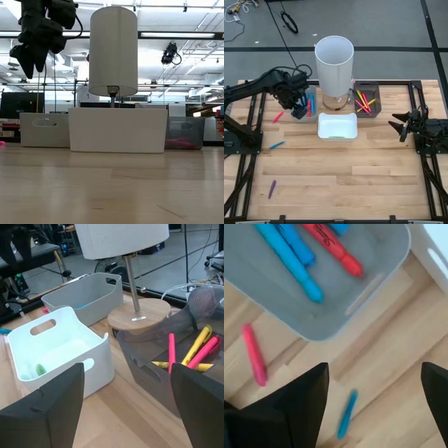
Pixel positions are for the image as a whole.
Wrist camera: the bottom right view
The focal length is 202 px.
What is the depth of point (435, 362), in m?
0.315
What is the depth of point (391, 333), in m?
0.290
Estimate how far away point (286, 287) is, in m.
0.250
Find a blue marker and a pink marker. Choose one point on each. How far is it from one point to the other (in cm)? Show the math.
Blue marker: at (346, 414), depth: about 31.8 cm
Pink marker: at (254, 354), depth: about 26.8 cm
Offset across the image: about 15.6 cm
Depth offset = 31.8 - 26.8 = 5.0 cm
Distance = sqrt(offset across the image^2 + depth offset^2) = sqrt(15.6^2 + 5.0^2) = 16.4 cm
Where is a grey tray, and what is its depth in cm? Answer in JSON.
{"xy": [313, 317], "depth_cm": 26.1}
